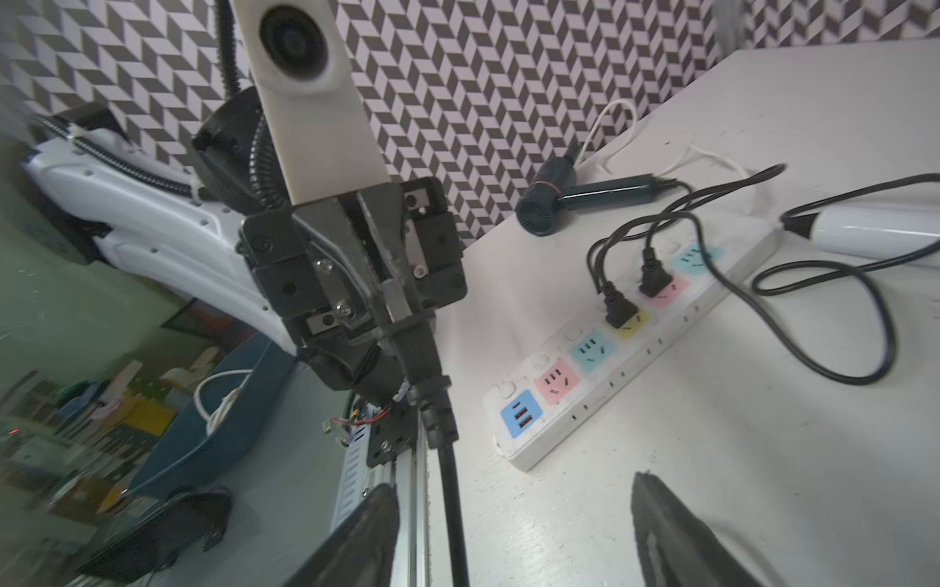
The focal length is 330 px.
[request] When painting this scene from back to front, would the power strip at (610, 365) be painted before the black plug at (424, 355)?
[reply] Yes
[request] Once the image is turned upside down by a half-turn rotation, is the black plug at (424, 355) on the right or left of the power strip at (610, 365)?
[reply] Right
